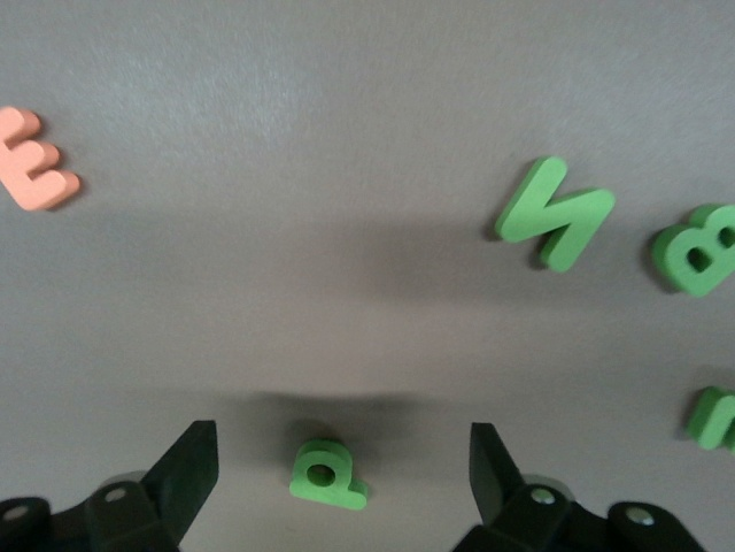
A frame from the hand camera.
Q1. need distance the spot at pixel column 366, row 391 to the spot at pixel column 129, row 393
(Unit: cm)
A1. The distance from the spot at pixel column 366, row 391 to the spot at pixel column 129, row 393 is 9.7 cm.

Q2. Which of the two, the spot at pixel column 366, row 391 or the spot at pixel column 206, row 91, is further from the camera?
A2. As for the spot at pixel column 366, row 391 and the spot at pixel column 206, row 91, the farther away is the spot at pixel column 366, row 391.

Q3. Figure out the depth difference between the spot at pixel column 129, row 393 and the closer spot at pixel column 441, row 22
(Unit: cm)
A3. How much farther the spot at pixel column 129, row 393 is than the spot at pixel column 441, row 22 from the camera: 3.4 cm.

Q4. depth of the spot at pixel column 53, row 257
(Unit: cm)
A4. The camera is separated from the spot at pixel column 53, row 257 by 16.7 cm.

